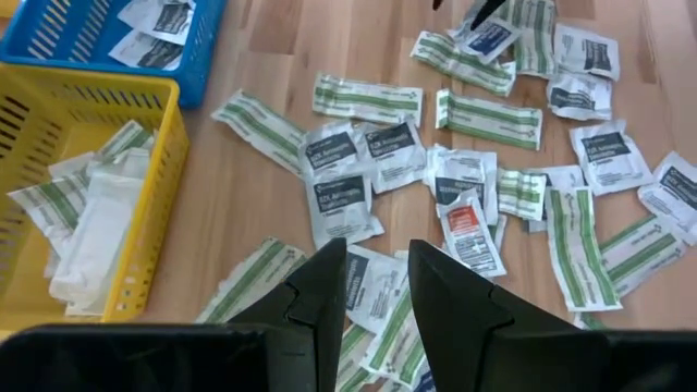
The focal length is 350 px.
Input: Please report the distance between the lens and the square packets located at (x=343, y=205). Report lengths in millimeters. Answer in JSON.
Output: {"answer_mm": 246}
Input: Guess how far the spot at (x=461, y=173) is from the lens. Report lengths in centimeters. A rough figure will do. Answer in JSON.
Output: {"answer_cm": 26}
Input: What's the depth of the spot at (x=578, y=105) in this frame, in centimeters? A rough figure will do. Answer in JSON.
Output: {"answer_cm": 28}
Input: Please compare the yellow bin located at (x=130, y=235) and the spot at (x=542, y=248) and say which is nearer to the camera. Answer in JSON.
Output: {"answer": "yellow bin located at (x=130, y=235)"}
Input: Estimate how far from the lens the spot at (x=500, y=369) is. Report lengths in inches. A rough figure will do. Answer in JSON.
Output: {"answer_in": 2}
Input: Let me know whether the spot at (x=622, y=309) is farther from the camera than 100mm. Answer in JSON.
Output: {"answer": true}
